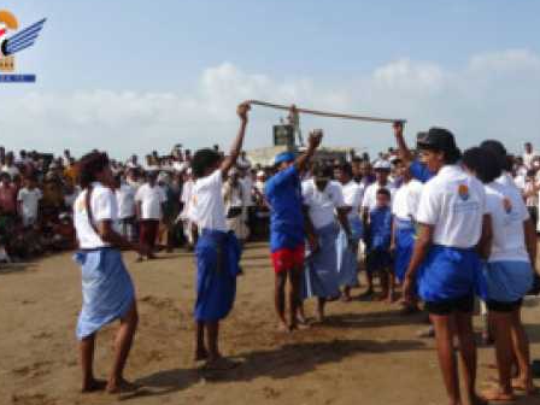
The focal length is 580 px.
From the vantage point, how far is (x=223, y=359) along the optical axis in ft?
18.6

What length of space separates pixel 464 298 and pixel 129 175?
502 inches

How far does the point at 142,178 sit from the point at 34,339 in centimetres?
854

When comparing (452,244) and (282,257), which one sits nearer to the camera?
(452,244)

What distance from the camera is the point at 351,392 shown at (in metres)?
4.80

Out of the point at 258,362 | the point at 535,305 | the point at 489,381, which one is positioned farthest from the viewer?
the point at 535,305

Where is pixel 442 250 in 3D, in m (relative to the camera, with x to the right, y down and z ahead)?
(1.22, 0.34, 4.03)

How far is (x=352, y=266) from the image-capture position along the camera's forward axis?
26.0ft

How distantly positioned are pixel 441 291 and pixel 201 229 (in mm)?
2420

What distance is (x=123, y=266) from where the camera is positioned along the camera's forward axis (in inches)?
203

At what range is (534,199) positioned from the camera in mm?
14411

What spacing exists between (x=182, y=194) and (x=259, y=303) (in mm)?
6783

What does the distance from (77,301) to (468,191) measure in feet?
21.6

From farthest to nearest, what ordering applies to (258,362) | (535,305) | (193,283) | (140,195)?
1. (140,195)
2. (193,283)
3. (535,305)
4. (258,362)

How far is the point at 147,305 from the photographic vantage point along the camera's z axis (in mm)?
8377

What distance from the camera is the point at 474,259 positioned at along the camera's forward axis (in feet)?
13.4

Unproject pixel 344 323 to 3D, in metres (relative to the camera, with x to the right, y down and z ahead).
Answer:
(0.90, 1.47, 7.04)

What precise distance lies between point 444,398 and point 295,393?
1.21m

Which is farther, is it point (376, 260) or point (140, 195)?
point (140, 195)

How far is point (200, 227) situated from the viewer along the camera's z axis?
5553 millimetres

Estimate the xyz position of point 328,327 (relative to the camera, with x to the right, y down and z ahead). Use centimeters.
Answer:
(70, 148, 688)

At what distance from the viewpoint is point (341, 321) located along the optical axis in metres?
7.16

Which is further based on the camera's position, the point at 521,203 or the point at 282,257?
the point at 282,257
